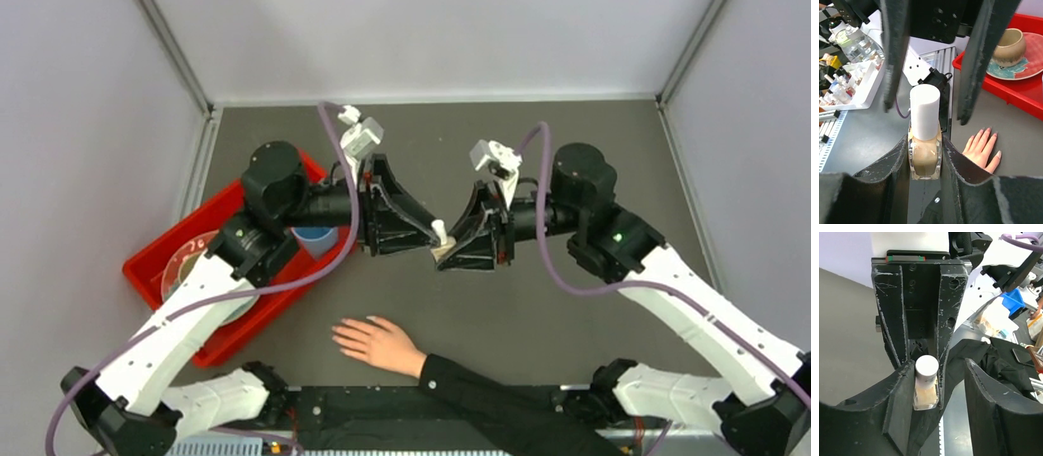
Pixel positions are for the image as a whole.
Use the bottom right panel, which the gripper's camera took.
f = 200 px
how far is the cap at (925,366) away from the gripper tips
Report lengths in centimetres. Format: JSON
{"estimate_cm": 1.4}
